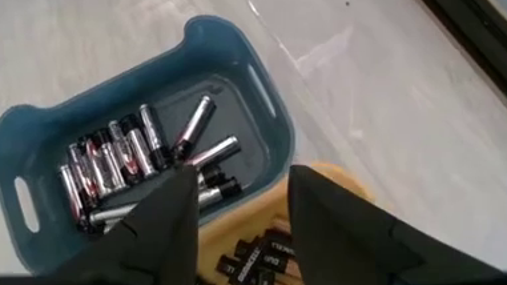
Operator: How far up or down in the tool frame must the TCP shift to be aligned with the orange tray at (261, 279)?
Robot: 4.3 in down.
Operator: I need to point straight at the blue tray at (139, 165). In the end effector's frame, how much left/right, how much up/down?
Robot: 2.0 in left / 2.7 in down.
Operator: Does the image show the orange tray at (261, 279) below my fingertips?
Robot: Yes.
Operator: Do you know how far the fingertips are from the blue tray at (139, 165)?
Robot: 6.8 in.
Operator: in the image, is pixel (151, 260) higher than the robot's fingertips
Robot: No.
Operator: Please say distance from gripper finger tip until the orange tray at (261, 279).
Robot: 5.8 in.
